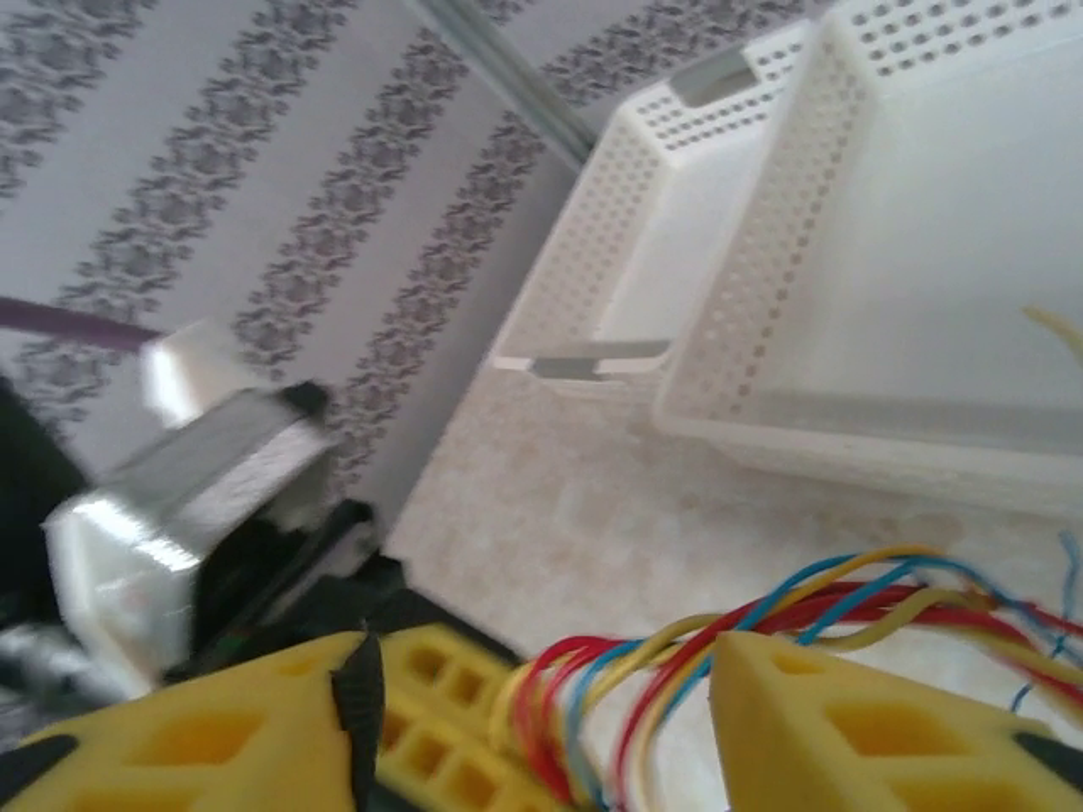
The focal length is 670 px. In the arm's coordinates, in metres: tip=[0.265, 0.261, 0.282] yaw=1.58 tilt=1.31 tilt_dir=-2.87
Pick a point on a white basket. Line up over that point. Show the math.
White basket: at (863, 347)
Spot straight below the gripper: below the image
Offset right in the image ≈ 0.019 m
Offset up in the image ≈ 0.266 m
Image right, in the arm's axes = (cos(yaw), sin(yaw)) = (cos(1.58), sin(1.58)) = (-0.009, 1.000)
Image up, in the arm's axes = (-sin(yaw), cos(yaw)) = (-1.000, -0.009)
Move = offset right × image right + offset up × image up = 0.019 × (-0.009, 1.000) + 0.266 × (-1.000, -0.009) = (-0.266, 0.017) m
Target = tip + move = (0.265, 0.261) + (-0.266, 0.017) = (-0.001, 0.278) m
Length of the move = √((-0.266)² + 0.017²) = 0.267 m
Lined up to begin with (within 0.02 m)? 0.267 ≥ 0.02, so no
